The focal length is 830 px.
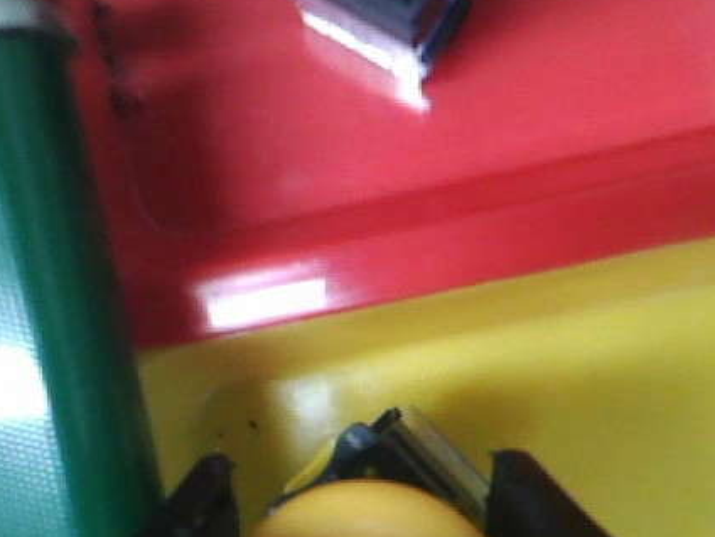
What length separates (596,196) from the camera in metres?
0.161

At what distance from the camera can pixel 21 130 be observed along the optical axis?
0.433 ft

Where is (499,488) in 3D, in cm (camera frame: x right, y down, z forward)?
(1.9, 2.9, 10.8)

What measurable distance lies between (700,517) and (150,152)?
0.494ft

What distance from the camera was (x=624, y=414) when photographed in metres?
0.188

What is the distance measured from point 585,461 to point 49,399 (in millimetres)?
118

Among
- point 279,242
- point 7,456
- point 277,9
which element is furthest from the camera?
point 277,9

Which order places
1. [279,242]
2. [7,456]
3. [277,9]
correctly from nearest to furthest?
[7,456]
[279,242]
[277,9]

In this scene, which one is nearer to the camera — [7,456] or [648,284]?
[7,456]

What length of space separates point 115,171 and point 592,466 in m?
0.129

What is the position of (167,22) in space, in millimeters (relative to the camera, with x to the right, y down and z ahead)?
(-45, -58, 199)

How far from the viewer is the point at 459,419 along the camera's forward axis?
190mm

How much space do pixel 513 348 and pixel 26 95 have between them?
0.114 meters

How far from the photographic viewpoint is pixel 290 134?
0.640 ft

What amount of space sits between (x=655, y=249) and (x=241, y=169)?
9.3cm

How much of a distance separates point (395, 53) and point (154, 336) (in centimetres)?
7.8

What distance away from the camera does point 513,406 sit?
0.622ft

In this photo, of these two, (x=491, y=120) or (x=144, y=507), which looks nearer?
(x=144, y=507)

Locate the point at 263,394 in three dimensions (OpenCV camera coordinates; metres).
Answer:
(-0.022, 0.029, 0.191)

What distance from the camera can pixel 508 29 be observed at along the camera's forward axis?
0.634 ft

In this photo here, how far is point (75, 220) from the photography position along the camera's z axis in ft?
0.442

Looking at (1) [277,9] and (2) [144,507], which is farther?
(1) [277,9]

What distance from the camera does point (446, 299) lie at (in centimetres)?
18.2
